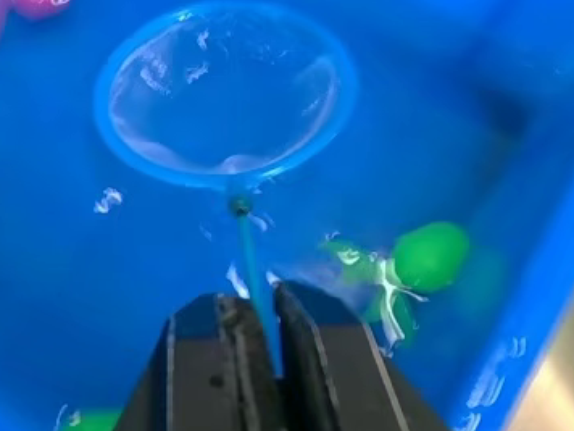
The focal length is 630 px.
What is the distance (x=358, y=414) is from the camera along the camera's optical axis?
6.2 centimetres

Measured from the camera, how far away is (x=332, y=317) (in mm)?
76

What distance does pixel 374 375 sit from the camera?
0.222ft

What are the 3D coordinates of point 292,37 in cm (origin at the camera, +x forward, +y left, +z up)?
(19.6, -0.1, 5.3)

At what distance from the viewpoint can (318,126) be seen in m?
0.18

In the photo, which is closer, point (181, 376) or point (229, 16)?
point (181, 376)

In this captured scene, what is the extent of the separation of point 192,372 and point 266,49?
143 mm

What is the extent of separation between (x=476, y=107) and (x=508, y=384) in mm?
105

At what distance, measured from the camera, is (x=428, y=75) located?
0.20 meters

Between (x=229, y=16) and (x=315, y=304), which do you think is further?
(x=229, y=16)

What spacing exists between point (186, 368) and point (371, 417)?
0.79 inches

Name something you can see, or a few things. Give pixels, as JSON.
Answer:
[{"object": "light-blue round hoop net", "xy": [224, 96]}]

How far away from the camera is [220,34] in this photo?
0.629 ft

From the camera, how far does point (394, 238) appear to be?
18.3 centimetres

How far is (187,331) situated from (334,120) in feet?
0.40

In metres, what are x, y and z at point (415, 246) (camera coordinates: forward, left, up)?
(0.177, -0.034, -0.009)

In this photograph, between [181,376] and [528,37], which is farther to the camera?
[528,37]

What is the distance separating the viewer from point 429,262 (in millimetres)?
174
